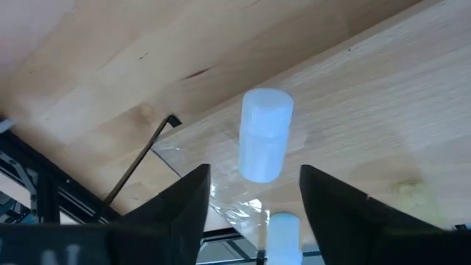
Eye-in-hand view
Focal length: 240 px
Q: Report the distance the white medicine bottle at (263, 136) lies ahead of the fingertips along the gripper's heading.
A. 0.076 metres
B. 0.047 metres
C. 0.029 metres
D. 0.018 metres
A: B
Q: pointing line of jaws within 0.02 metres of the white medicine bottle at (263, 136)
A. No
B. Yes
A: B
